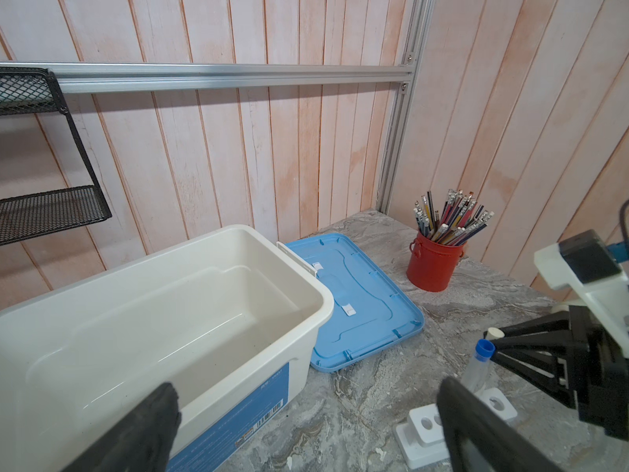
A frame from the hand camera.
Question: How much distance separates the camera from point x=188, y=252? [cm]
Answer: approximately 39.1 centimetres

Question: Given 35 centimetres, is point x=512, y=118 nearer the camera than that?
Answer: no

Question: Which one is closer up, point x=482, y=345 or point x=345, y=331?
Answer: point x=482, y=345

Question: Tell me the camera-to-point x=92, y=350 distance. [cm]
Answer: approximately 34.1 centimetres

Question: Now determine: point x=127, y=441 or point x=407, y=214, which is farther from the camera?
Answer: point x=407, y=214

